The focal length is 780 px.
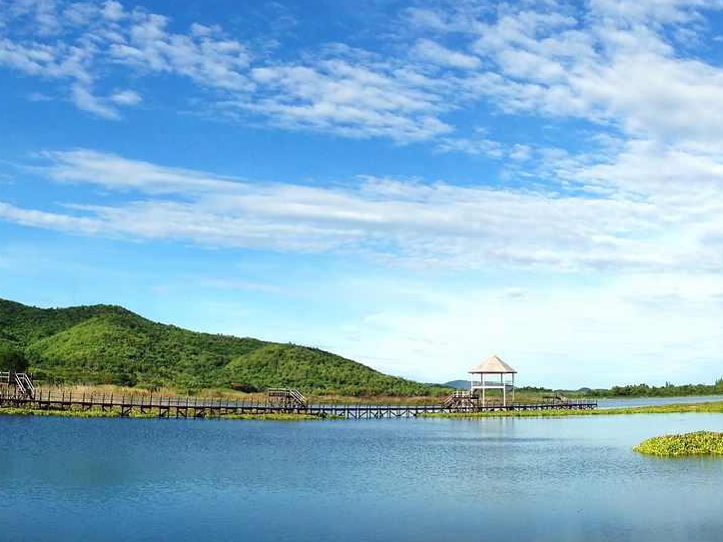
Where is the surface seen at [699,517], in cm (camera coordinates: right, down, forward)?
(1173, 857, 2768)

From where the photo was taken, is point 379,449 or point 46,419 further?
point 46,419

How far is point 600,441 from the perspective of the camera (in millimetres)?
60287

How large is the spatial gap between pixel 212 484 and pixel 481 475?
13834mm

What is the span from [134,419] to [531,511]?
173 feet

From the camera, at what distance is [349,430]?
73070 mm

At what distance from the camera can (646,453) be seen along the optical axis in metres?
48.1

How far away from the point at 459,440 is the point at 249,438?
16784mm

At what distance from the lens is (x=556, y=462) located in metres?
45.8

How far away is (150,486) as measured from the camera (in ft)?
109

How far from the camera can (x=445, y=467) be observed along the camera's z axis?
43.7 metres

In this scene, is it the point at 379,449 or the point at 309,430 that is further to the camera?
the point at 309,430

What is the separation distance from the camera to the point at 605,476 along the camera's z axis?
38.6 m

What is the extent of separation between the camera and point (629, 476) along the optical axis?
3829 cm

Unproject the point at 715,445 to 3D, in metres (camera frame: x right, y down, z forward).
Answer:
(20.93, 10.34, 46.97)

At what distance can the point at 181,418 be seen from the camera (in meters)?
78.0

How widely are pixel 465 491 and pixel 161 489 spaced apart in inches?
512

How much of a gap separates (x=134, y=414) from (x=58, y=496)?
50.1 meters

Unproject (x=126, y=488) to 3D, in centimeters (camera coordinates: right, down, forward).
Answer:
(-972, 898, 3223)

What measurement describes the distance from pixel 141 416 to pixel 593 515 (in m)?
57.7
